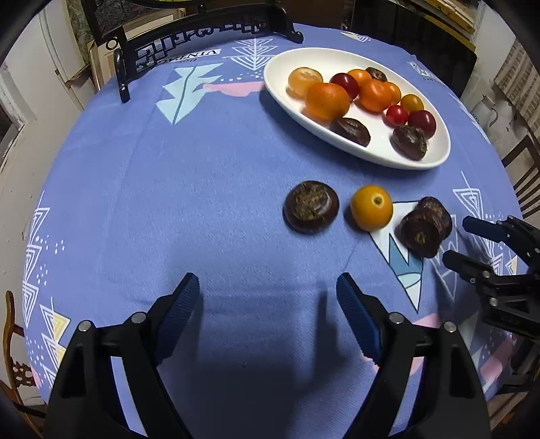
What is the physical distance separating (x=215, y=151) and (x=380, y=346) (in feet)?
0.65

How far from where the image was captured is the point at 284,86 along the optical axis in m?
0.21

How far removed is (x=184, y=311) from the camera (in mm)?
93

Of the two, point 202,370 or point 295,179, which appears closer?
point 202,370

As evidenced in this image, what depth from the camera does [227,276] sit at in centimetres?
14.4

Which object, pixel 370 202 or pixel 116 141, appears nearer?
pixel 370 202

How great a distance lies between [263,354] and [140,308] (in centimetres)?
10.0

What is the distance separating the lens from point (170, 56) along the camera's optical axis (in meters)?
0.30

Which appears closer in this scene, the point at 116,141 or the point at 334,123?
the point at 334,123

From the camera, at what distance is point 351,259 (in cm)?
15.0

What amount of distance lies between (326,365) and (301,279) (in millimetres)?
69

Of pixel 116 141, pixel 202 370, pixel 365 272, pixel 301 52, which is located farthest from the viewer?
pixel 301 52

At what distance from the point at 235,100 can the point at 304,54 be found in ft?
0.46

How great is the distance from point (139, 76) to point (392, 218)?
473 millimetres

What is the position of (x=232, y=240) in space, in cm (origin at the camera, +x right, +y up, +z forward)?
(-2.6, -1.4, 15.4)

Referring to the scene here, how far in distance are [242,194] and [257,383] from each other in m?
0.15

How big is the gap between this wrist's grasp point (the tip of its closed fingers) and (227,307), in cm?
3.7

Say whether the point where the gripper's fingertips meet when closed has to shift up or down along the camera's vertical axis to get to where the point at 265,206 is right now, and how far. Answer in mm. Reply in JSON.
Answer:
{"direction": "up", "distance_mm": 47}

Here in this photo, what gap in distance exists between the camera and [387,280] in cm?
14.3

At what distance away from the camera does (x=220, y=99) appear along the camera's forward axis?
0.22 m

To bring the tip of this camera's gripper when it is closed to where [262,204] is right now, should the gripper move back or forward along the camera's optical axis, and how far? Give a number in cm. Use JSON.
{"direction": "forward", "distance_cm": 3.6}

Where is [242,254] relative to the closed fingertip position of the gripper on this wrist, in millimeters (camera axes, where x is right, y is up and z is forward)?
(-18, 11, 20)

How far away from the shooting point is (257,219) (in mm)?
162

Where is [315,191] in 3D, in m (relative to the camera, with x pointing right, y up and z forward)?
(0.035, 0.022, 0.148)

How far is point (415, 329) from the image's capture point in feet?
0.21

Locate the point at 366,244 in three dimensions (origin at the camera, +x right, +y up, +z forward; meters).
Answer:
(0.081, -0.019, 0.155)

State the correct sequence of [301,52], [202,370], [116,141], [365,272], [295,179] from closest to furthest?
[202,370], [365,272], [295,179], [116,141], [301,52]
